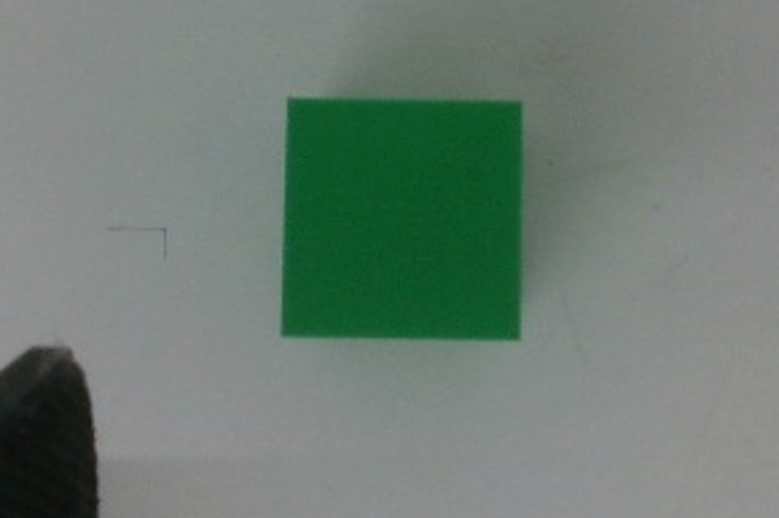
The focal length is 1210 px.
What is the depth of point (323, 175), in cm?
24.9
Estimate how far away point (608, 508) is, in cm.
28.8
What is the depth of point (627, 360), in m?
0.293
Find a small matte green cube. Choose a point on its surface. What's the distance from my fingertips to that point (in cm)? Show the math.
Where the fingertips would meet: pixel (449, 449), depth ≈ 11.9 cm
Small matte green cube: pixel (404, 256), depth ≈ 24.7 cm
Ahead = object depth − fingertip depth = 24.7 − 11.9 = 12.8 cm
Right of the fingertips ≈ -0.1 cm
Down from the fingertips ≈ -0.5 cm
Distance = √(ahead² + right² + down²) = √(12.8² + (-0.1)² + (-0.5)²) = 12.8 cm
